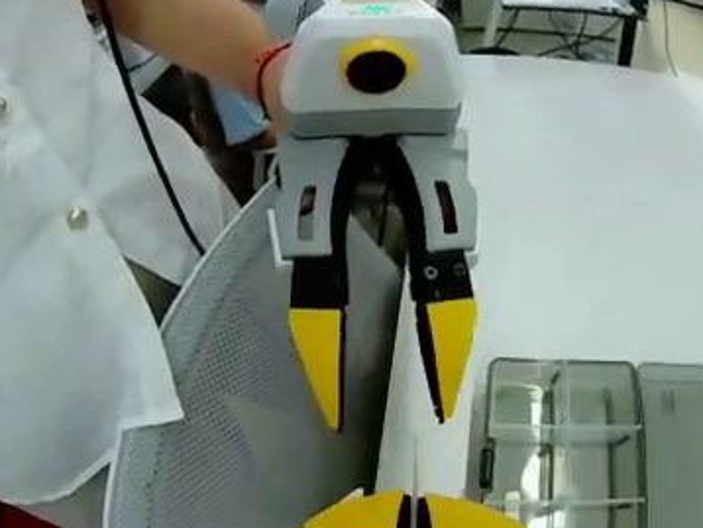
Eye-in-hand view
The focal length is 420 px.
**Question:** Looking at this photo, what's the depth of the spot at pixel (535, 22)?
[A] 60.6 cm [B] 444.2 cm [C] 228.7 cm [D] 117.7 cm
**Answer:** C

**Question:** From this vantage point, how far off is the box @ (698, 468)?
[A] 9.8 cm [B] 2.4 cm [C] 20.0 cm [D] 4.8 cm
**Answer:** C

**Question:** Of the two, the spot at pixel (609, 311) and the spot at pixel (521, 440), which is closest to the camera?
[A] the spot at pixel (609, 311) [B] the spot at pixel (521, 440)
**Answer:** B

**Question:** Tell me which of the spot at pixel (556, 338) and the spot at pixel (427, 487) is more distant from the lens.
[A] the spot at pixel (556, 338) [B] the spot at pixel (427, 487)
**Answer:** A

